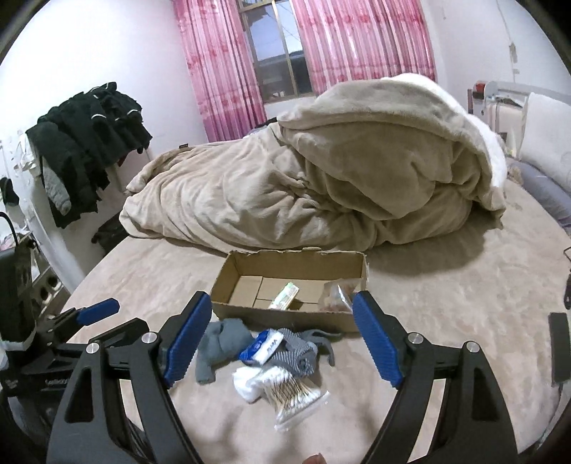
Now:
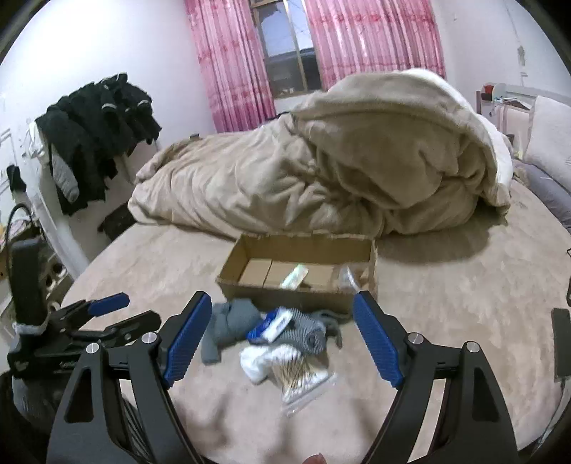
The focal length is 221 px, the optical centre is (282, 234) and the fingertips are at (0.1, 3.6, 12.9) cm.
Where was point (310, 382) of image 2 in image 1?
[303, 401]
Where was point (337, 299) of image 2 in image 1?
[328, 318]
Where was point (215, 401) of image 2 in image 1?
[211, 419]
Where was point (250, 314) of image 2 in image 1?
[241, 335]
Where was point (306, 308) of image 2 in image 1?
[297, 327]
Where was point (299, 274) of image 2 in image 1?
[290, 293]
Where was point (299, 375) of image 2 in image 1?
[291, 395]
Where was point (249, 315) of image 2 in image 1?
[241, 335]
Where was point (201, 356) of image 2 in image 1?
[195, 375]
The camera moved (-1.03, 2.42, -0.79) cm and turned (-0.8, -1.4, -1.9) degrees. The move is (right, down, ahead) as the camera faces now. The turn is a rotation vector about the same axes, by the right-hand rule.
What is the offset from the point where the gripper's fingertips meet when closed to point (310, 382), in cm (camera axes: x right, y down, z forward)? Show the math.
In image 1: (303, 401)
Lens distortion: too large to triangulate
Depth: about 22.5 cm
Right of the camera: about 3.5 cm
Down from the camera: about 18.2 cm
Offset = (right, down, depth) - fingertips = (3.5, 18.2, 22.5) - (0.1, 3.6, 12.9) = (3.4, 14.6, 9.6) cm
Between the fingers? no
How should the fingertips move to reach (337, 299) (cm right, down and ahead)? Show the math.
In image 1: (328, 318)
Lens distortion: too large to triangulate
Depth: about 29.6 cm
Right of the camera: about 7.9 cm
Down from the camera: about 9.3 cm
Offset = (right, down, depth) - fingertips = (7.9, 9.3, 29.6) - (0.1, 3.6, 12.9) = (7.8, 5.7, 16.7) cm
Between the fingers? no
